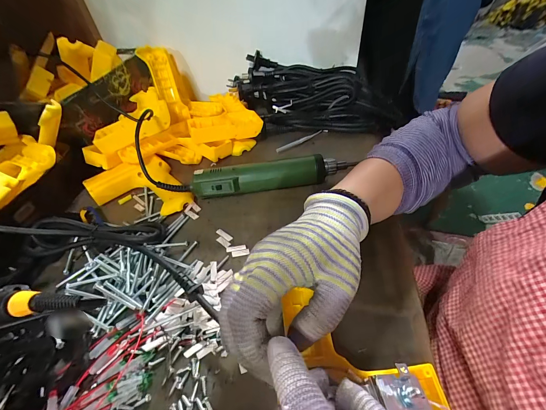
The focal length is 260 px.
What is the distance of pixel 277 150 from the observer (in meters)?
0.428

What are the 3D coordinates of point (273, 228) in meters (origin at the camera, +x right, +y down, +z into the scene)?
(0.000, 0.031, 0.336)

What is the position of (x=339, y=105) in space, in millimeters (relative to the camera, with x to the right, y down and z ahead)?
(119, -179, 469)

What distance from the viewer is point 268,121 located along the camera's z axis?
479 millimetres

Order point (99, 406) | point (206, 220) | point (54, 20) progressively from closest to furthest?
point (99, 406) < point (206, 220) < point (54, 20)

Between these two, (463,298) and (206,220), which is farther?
(206,220)

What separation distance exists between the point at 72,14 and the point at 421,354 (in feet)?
2.325

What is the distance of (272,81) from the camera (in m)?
0.472

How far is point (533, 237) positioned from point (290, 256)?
0.592 feet

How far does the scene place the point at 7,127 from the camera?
36.3 cm

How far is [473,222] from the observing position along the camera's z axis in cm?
125.9

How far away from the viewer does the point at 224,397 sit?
217mm

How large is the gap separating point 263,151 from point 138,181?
0.203 metres

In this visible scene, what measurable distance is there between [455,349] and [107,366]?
0.306 metres

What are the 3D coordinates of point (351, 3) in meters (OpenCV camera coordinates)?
(0.128, -0.327, 0.422)

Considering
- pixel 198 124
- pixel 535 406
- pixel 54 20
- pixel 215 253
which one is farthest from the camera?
pixel 54 20

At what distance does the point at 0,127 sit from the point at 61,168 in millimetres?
82

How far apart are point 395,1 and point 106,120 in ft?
2.049

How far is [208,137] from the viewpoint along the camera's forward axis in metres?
0.415

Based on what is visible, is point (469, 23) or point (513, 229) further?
point (469, 23)

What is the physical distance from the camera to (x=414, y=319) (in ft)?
0.807

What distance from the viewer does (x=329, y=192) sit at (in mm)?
235

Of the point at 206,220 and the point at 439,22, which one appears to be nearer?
the point at 206,220
